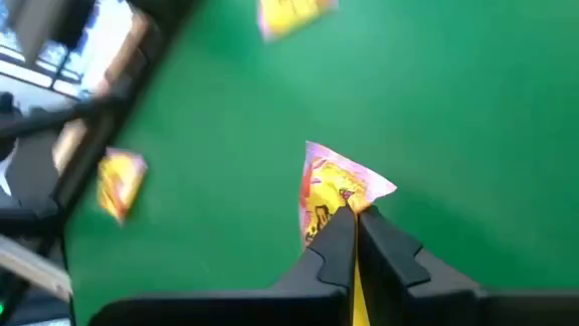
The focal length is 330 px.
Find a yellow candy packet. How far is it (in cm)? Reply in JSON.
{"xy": [122, 167], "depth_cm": 38.9}
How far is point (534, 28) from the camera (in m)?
0.17
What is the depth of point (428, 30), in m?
0.21
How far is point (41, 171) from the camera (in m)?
0.49
